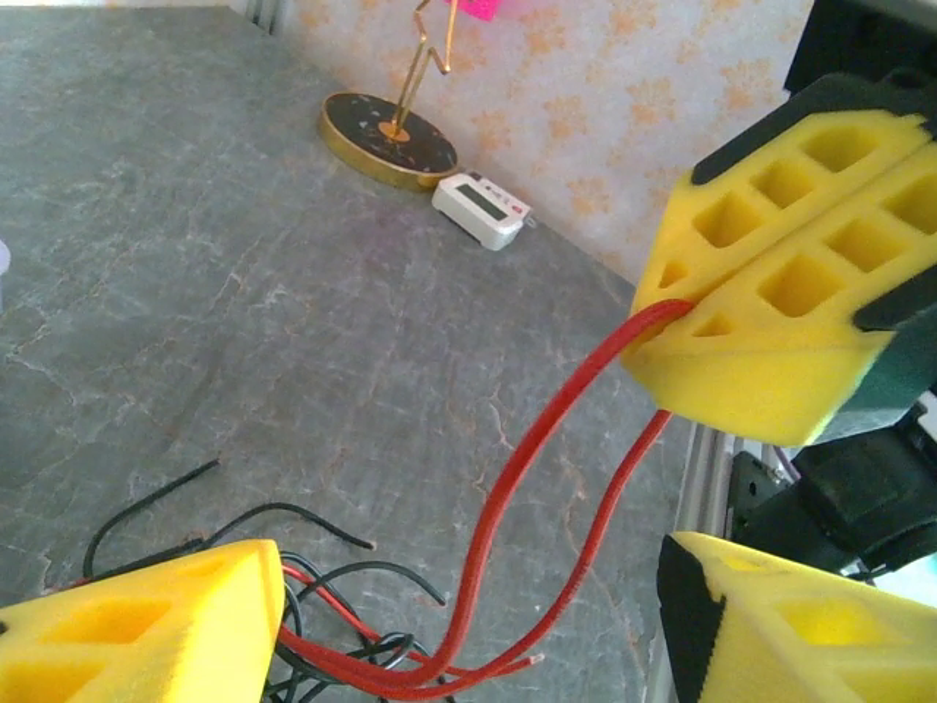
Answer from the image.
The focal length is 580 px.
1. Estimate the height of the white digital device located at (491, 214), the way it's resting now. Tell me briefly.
It's 2.7 cm tall.
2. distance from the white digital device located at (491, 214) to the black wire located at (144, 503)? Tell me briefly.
Approximately 40.7 cm.
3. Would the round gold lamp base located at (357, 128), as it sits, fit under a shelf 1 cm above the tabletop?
No.
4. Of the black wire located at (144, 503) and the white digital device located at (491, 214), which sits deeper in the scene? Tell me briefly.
The more distant is the white digital device.
